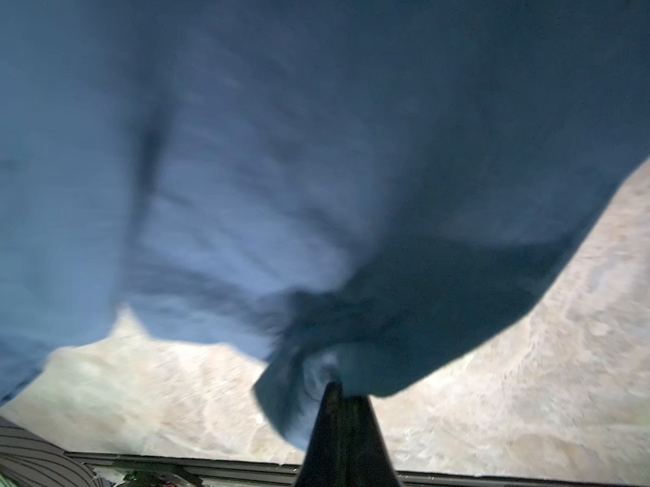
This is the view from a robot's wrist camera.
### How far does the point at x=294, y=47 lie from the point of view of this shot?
62 mm.

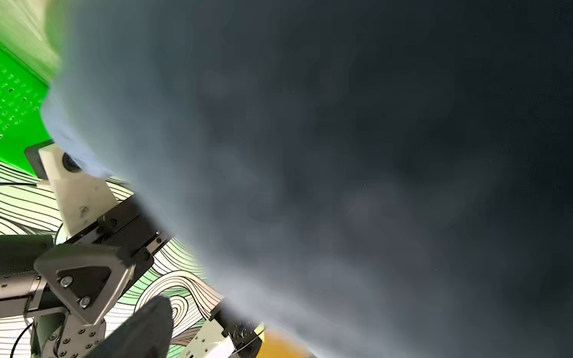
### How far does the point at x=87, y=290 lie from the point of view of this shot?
230 mm.

